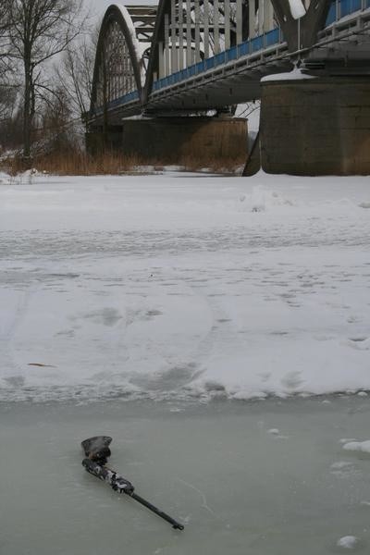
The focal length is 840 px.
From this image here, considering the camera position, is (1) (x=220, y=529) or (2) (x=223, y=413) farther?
(2) (x=223, y=413)

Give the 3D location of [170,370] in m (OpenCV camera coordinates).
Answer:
(-0.07, 0.42, 3.82)

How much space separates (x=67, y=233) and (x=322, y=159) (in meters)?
15.4

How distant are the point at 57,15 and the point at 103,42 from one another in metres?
31.2

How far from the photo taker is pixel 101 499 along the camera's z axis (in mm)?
2371

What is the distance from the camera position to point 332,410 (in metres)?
3.23

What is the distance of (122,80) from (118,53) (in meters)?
5.17

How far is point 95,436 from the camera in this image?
2893 mm

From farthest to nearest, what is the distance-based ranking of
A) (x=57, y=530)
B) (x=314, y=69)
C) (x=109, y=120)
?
(x=109, y=120) > (x=314, y=69) > (x=57, y=530)

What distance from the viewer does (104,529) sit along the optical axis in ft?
7.13

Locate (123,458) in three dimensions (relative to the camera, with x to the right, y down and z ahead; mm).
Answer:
(-199, 585, 2707)

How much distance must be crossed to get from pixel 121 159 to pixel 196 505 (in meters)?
30.0

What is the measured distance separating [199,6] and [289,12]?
71.8 ft

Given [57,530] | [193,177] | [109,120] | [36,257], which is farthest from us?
[109,120]

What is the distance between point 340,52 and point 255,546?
22854 millimetres

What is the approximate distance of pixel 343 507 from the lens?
90.7 inches

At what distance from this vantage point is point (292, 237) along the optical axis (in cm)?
906

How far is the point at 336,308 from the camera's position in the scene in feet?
16.6

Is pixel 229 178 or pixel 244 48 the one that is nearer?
pixel 229 178

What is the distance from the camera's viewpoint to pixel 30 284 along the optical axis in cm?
603

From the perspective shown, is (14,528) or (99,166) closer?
(14,528)

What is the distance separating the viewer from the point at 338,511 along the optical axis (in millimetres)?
2277

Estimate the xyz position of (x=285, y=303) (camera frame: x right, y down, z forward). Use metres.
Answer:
(0.63, 0.16, 5.23)
